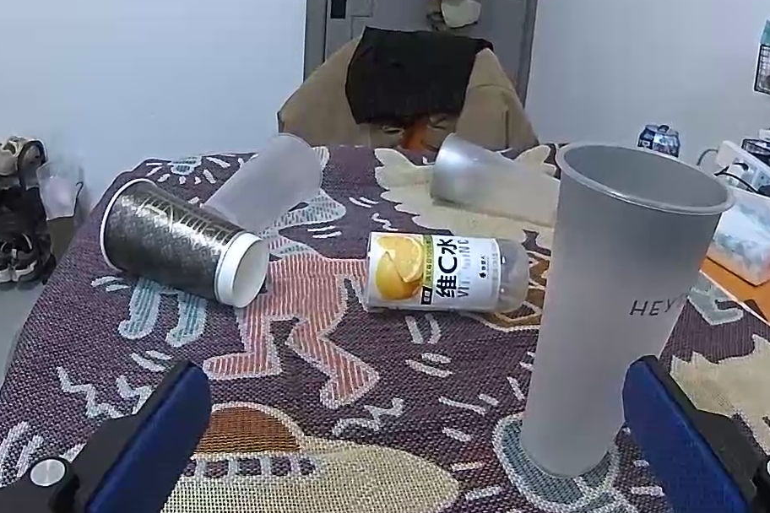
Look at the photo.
Turn the image a quarter turn anticlockwise: which of the lemon-label bottle at [449, 273] or the silver cup at [483, 172] is then nearer the right-hand edge?
A: the silver cup
B: the lemon-label bottle
Answer: B
Would pushing the dark patterned cup at [183, 244] to the right, as seen from the camera, move it toward the lemon-label bottle at [449, 273]?
A: no
B: yes
Answer: B
Which side of the tall frosted grey HEYTEA cup at [618, 303], left or right in the camera view, faces away from the lemon-label bottle at [449, 273]?
A: right
B: left
Answer: A
To put the tall frosted grey HEYTEA cup at [618, 303] dead centre, is aiming the camera a bit more to the left the correct fix?
A: no
B: yes
Answer: A
